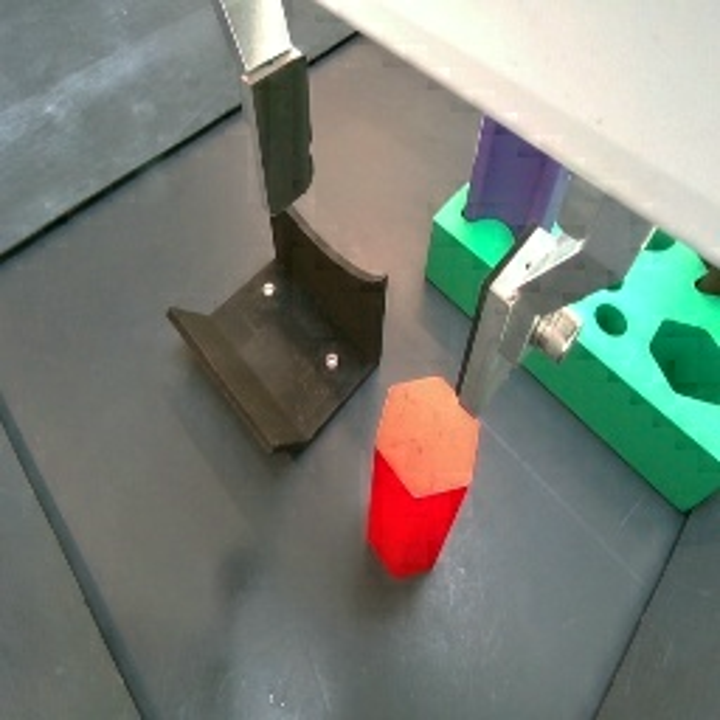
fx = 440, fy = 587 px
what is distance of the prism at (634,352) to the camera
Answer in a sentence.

From the lens, the prism at (634,352) is about 28.9 cm away.

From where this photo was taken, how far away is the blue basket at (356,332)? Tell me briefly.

I can't see the blue basket here.

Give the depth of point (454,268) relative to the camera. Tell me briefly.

Along the camera's viewing axis, point (454,268) is 35.3 cm out.

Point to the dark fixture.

(282,344)

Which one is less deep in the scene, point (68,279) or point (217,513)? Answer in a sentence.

For point (68,279) versus point (217,513), closer to the camera is point (217,513).

